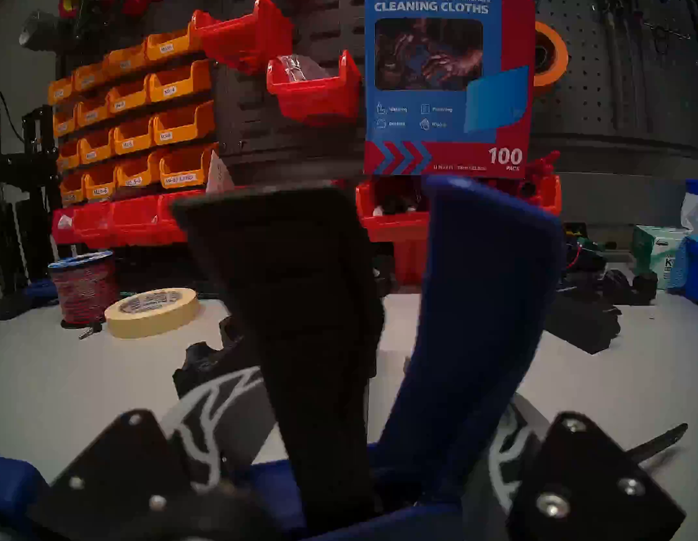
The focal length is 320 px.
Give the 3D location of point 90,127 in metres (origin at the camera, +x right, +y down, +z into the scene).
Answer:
(-0.559, -0.313, 0.595)

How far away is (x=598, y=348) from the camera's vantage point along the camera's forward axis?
25.2 cm

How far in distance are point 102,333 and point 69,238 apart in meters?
0.30

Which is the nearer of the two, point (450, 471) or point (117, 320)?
point (450, 471)

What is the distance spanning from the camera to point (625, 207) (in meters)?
0.46

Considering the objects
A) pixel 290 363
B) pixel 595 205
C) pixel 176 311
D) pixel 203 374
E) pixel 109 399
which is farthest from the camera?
pixel 595 205

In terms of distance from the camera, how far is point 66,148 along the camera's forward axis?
0.57 metres

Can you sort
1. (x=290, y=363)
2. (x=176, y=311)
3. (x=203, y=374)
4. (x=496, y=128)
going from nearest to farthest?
(x=290, y=363) → (x=203, y=374) → (x=496, y=128) → (x=176, y=311)

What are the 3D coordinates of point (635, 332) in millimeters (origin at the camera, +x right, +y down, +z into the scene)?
(294, 62, 275)

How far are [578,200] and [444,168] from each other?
0.30m

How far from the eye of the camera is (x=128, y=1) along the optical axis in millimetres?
468

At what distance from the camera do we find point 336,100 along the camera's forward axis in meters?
0.40

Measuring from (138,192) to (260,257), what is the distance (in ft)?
1.99

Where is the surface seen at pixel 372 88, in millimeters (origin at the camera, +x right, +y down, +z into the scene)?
(24, -195, 327)

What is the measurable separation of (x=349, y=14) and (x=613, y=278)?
0.56 metres

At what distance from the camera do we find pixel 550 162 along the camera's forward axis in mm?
366

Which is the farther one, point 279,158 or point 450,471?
point 279,158

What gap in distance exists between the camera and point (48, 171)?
0.51m

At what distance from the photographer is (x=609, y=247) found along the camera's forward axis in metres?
0.60

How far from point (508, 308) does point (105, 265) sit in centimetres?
49.8

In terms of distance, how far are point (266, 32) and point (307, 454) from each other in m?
0.52

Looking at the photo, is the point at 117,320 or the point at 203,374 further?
the point at 117,320

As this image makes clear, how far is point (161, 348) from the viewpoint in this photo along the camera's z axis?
317 mm
